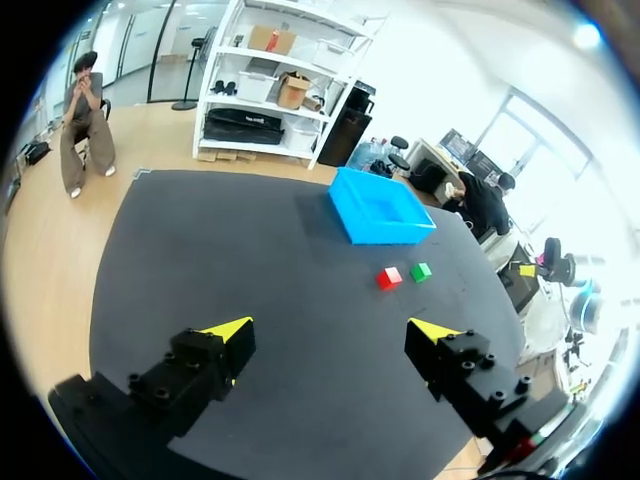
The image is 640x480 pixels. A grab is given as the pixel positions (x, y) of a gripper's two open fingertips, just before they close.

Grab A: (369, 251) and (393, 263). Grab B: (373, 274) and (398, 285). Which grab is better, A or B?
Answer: B

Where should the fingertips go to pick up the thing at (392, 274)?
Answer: [[370, 267], [401, 292]]

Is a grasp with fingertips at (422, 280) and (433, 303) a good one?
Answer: No

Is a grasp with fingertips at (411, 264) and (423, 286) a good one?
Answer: Yes

